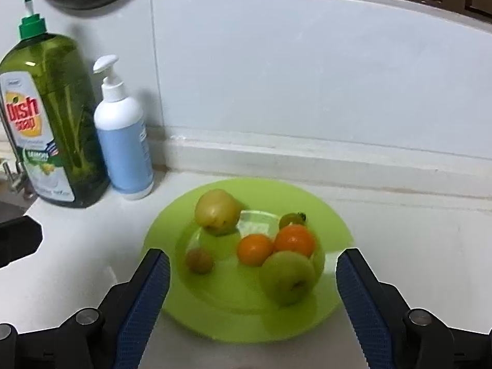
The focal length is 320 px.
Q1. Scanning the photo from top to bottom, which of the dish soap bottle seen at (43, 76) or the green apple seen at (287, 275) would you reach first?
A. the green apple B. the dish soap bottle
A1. B

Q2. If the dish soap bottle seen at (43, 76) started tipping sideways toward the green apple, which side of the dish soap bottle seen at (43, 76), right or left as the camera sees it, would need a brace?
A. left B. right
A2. B

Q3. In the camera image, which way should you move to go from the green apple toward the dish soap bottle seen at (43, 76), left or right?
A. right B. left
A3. B

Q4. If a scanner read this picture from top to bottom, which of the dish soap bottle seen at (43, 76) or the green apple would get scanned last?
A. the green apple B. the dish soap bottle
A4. A

